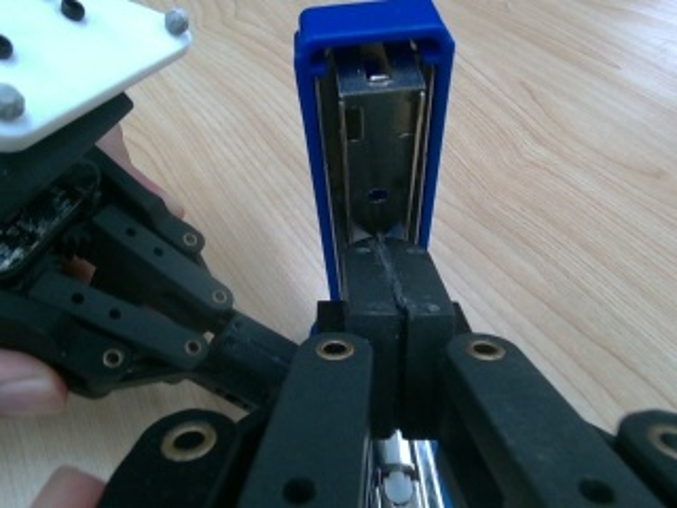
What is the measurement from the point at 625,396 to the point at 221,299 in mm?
149

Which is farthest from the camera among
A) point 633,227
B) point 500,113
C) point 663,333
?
point 500,113

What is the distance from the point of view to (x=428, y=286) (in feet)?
0.275

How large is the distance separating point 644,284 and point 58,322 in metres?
0.214

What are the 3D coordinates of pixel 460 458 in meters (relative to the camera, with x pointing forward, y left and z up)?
(0.069, -0.018, -0.031)

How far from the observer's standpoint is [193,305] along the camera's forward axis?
147mm

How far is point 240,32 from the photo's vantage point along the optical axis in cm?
33.7

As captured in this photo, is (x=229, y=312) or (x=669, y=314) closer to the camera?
(x=229, y=312)

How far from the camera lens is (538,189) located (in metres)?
0.228

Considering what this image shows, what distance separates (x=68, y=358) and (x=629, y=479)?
119 millimetres

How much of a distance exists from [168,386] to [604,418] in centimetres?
16.4

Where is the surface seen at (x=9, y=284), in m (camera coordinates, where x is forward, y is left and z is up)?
(0.115, 0.082, -0.008)

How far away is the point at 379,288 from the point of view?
0.085 m

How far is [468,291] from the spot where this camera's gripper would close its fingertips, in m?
0.096

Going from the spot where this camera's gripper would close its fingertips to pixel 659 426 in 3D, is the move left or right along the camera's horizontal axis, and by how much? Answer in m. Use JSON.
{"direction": "right", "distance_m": 0.029}

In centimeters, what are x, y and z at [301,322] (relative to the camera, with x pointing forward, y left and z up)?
(19.5, 1.6, -2.9)

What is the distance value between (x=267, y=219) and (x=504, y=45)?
0.204m

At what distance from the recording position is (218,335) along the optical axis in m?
0.146

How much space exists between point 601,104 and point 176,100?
25.7 centimetres

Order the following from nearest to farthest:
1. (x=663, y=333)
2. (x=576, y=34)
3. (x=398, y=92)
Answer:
(x=398, y=92), (x=663, y=333), (x=576, y=34)

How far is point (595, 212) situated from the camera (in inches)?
8.53

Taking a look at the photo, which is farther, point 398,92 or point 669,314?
point 669,314

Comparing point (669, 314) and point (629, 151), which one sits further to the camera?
point (629, 151)

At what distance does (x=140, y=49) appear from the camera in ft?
0.331

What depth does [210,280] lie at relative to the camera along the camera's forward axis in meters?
0.150

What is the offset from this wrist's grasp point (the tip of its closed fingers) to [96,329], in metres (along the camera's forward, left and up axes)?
(0.011, 0.075, -0.014)

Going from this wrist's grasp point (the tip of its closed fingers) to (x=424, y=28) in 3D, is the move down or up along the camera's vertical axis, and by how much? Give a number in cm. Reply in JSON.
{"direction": "up", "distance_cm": 4.6}
